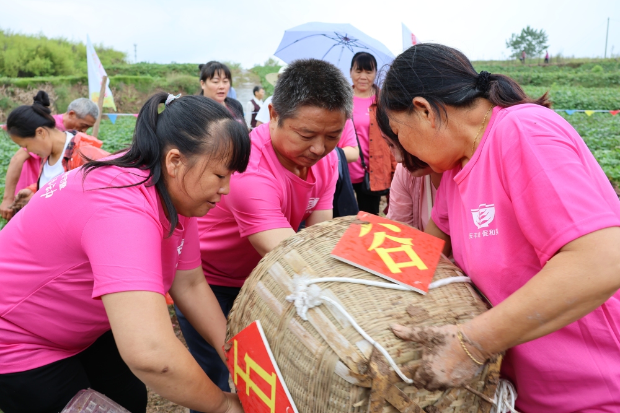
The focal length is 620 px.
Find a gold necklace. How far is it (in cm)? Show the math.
Pixel: (479, 130)
Edge pixels: (470, 158), (491, 105)
Apparent size = sqrt((491 - 470)^2 + (158 - 105)^2) = 57 px
True size ≈ 12.2 cm
Depth = focal length * true size / apparent size = 620 * 12.2 / 57 = 132.7 cm
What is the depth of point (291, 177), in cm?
192.2
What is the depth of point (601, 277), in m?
1.072
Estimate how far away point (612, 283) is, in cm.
107.5
